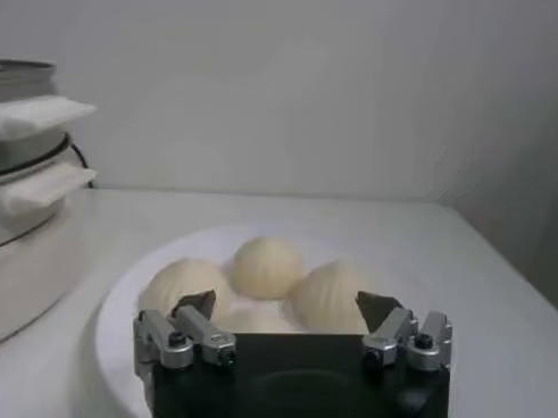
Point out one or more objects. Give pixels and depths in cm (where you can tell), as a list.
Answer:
- plate (118, 328): 33.9 cm
- steamed baozi (266, 266)

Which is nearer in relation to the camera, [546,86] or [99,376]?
[99,376]

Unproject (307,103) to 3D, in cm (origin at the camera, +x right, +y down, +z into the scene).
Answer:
(4.1, -15.1, 53.7)

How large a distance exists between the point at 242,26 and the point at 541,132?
44.8cm

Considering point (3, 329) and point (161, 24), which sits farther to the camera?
point (161, 24)

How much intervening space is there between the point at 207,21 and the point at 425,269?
0.46 metres

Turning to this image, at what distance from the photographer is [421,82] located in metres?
0.52

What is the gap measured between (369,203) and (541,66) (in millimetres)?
295

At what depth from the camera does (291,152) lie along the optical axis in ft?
1.85

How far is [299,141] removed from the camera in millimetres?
557

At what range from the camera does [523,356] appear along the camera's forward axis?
1.289 ft

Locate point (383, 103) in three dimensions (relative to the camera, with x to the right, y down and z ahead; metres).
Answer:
(0.149, -0.150, 0.534)

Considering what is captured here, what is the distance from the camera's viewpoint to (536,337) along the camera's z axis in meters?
0.43

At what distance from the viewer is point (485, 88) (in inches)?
20.43

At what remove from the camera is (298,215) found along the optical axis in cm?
61.0

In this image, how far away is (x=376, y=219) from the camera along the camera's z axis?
2.095ft

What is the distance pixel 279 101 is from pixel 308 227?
0.19 metres

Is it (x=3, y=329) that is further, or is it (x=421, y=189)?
(x=421, y=189)
